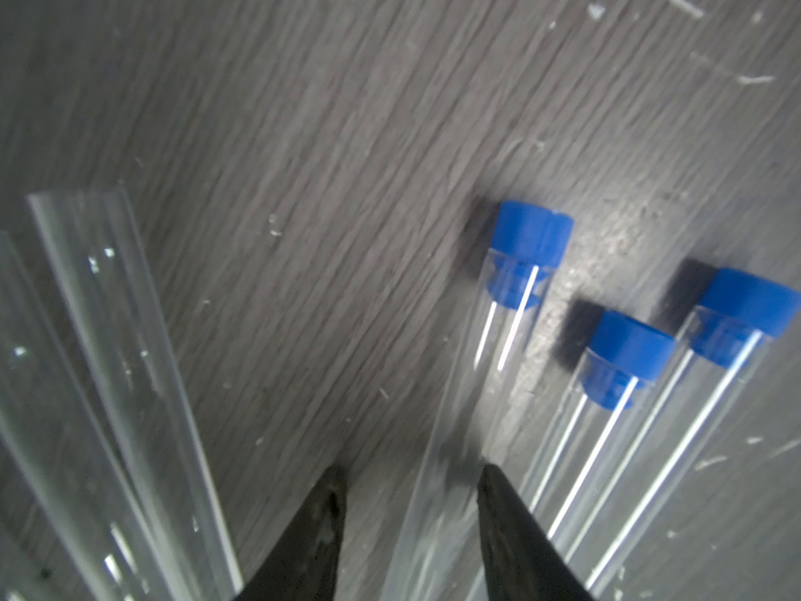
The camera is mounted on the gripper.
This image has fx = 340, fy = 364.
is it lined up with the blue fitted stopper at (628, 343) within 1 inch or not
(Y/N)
N
